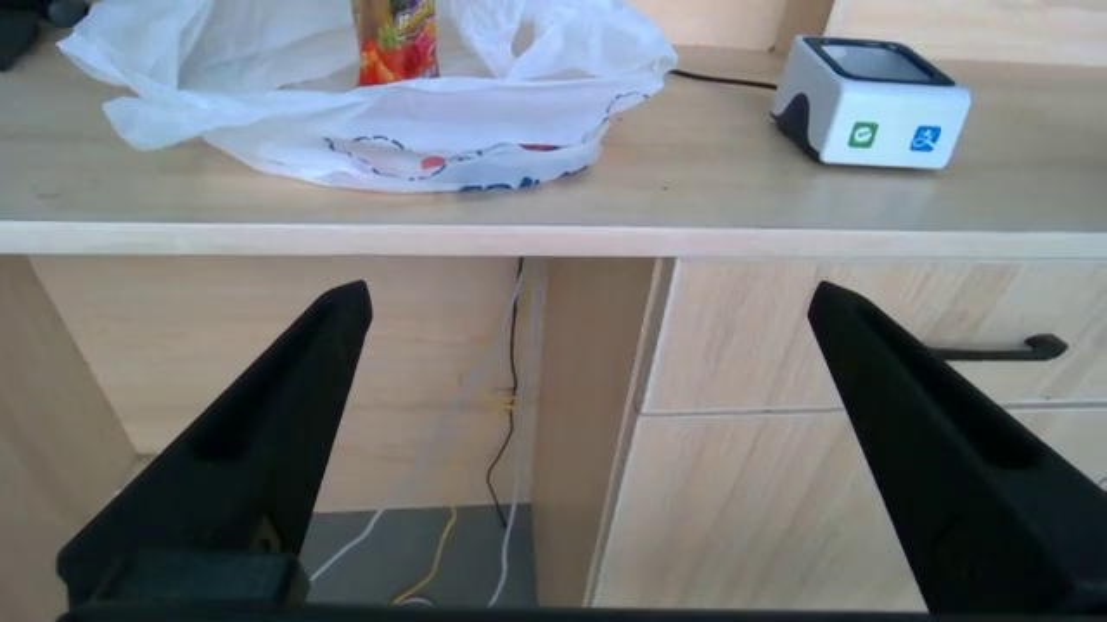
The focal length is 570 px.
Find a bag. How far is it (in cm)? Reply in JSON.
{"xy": [236, 68], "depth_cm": 37.4}
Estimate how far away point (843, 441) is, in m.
0.47
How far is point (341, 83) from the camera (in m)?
0.44
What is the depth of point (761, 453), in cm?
47.3
